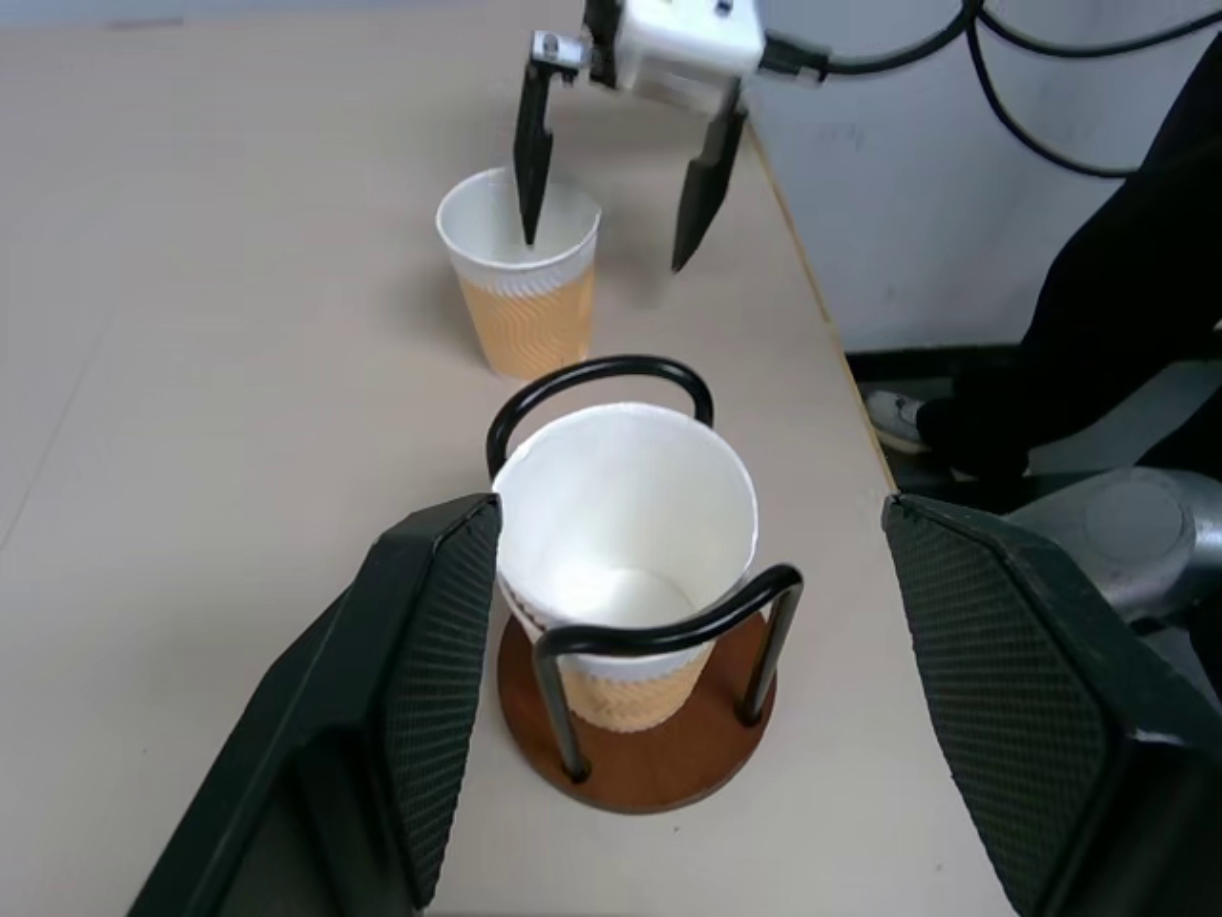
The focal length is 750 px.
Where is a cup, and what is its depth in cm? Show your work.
Position in the image: (527, 295)
Edges: (463, 292), (595, 243)
Span in the image = √((595 − 463)² + (292 − 243)²) = 141 px
Physical span ≈ 6.1 cm
Distance = focal length × physical span ÷ span in the image = 750 × 6.1 ÷ 141 = 32.4 cm
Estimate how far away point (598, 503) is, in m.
0.255
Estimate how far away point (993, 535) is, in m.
0.082
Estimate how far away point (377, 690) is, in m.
0.062
